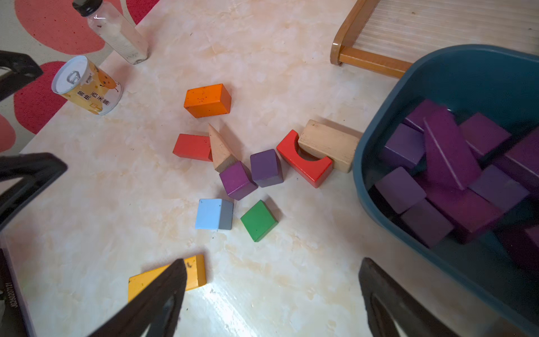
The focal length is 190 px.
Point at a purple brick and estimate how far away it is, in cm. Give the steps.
Position in the image: (266, 169)
Edge pixels: (251, 171), (280, 165)
Span in pixels = sqrt((280 - 251)^2 + (171 - 165)^2) = 30 px
True span ≈ 3.3 cm
Distance = focal length * true span / span in pixels = 190 * 3.3 / 30 = 20.9 cm
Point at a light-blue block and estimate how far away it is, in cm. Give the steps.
Position in the image: (214, 214)
Edge pixels: (197, 213), (232, 214)
Span in pixels = sqrt((232 - 197)^2 + (214 - 213)^2) = 35 px
True span ≈ 3.8 cm
Distance = focal length * true span / span in pixels = 190 * 3.8 / 35 = 20.6 cm
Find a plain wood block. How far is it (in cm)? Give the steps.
Position in the image: (324, 142)
Edge pixels: (323, 157), (334, 128)
Span in pixels = sqrt((334 - 323)^2 + (157 - 128)^2) = 31 px
True span ≈ 3.1 cm
Distance = focal length * true span / span in pixels = 190 * 3.1 / 31 = 19.0 cm
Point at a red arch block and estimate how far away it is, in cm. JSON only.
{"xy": [315, 171], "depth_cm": 19.3}
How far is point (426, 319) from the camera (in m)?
0.063
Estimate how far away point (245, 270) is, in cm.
20.4
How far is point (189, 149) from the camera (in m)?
0.260
